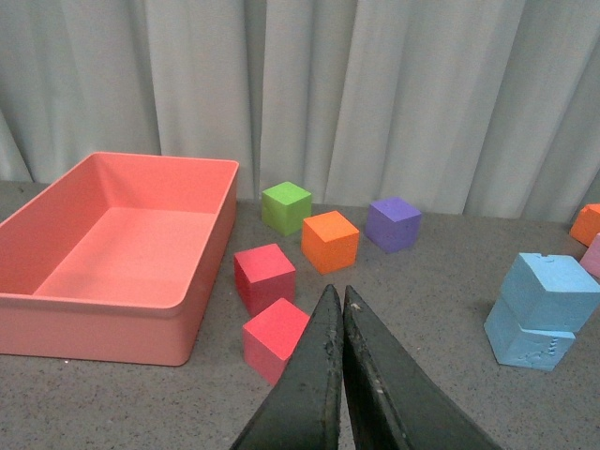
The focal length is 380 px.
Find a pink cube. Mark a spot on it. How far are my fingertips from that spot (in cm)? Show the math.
Where the fingertips would meet: at (332, 309), depth ≈ 10.2 cm
Pink cube: at (272, 335), depth ≈ 37.0 cm
Ahead = object depth - fingertip depth = 37.0 - 10.2 = 26.8 cm
Right of the fingertips ≈ -3.6 cm
Down from the fingertips ≈ 8.2 cm
Total distance = √(ahead² + right² + down²) = √(26.8² + (-3.6)² + 8.2²) = 28.3 cm
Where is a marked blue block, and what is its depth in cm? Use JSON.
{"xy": [550, 294], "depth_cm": 36.1}
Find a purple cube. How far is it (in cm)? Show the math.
Position in the image: (392, 219)
Edges: (366, 219), (419, 230)
Size in pixels = √((419 - 366)² + (230 - 219)²) = 54 px
Actual size ≈ 8.5 cm
Depth = focal length · actual size / size in pixels = 380 · 8.5 / 54 = 59.8 cm
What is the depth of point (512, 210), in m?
0.702
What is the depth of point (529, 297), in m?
0.384
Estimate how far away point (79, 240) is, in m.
0.570
